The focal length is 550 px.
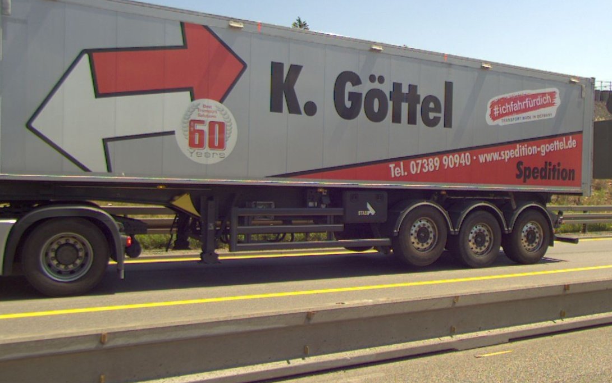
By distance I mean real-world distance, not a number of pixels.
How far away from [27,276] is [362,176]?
5.13 metres

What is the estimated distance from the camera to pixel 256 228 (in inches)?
423

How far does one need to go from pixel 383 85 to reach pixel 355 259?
3.11 meters

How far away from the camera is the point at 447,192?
10.1 meters

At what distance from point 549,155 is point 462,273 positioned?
3.56 meters

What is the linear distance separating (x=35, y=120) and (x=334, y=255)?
222 inches

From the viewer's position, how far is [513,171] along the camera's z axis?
1029cm

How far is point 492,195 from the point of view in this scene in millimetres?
10585

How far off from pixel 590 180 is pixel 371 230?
4696mm

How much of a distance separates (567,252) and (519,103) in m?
3.72

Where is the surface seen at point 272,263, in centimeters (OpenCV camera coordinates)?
(-57, 121, 969)

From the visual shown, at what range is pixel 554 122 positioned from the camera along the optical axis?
35.1 ft

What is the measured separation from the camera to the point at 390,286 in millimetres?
8039

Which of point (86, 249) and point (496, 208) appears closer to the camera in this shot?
point (86, 249)

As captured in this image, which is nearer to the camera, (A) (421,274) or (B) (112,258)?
(B) (112,258)

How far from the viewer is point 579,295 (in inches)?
229

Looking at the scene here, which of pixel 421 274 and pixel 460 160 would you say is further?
pixel 460 160

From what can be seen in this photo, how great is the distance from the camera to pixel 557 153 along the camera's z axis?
1079cm

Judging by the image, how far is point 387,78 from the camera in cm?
901

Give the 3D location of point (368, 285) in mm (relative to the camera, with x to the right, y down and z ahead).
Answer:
(938, 1321, 8104)

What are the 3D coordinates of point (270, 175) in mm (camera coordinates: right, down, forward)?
(-515, -230, 8247)

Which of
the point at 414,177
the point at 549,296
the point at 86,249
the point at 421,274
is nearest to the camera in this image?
the point at 549,296

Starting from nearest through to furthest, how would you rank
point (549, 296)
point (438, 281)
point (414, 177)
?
point (549, 296), point (438, 281), point (414, 177)
